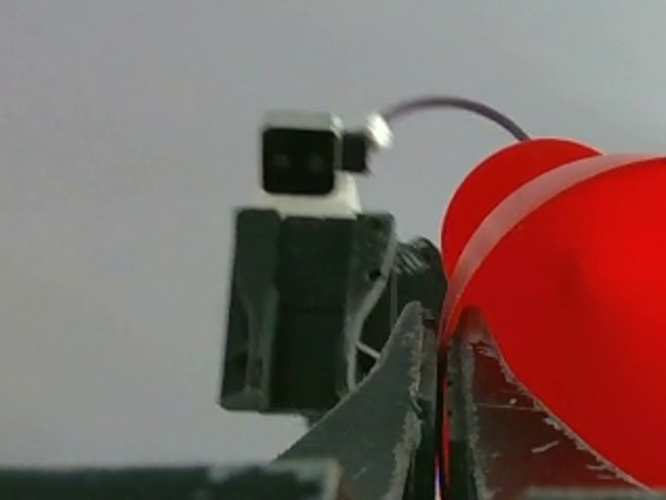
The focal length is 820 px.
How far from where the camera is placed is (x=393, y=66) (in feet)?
2.70

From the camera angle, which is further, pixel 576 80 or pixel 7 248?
pixel 576 80

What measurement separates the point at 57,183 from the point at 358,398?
0.72 m

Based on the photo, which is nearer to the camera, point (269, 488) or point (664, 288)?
point (269, 488)

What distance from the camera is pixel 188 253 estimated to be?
824 mm

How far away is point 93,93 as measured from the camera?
761mm

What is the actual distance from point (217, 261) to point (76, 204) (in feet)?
0.46

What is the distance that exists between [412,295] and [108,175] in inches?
15.50

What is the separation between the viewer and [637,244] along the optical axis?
142mm

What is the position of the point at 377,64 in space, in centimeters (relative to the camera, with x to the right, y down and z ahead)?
(4.5, -18.7, 81.9)

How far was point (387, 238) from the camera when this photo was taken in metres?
0.41

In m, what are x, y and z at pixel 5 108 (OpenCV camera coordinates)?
(-0.281, -0.124, 0.747)

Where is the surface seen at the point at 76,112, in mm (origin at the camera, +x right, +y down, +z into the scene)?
(-226, -124, 762)

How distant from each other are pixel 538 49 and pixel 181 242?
424 millimetres

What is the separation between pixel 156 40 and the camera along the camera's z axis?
0.76m

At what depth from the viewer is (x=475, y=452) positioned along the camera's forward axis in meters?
0.08

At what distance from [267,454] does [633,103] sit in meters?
0.57

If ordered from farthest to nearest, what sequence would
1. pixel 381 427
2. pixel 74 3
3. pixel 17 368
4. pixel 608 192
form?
pixel 17 368
pixel 74 3
pixel 608 192
pixel 381 427

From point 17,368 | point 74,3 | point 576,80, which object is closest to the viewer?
point 74,3

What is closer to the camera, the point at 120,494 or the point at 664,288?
the point at 120,494

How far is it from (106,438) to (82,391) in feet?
0.18

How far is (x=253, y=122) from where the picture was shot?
80.4 cm

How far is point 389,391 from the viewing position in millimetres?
101
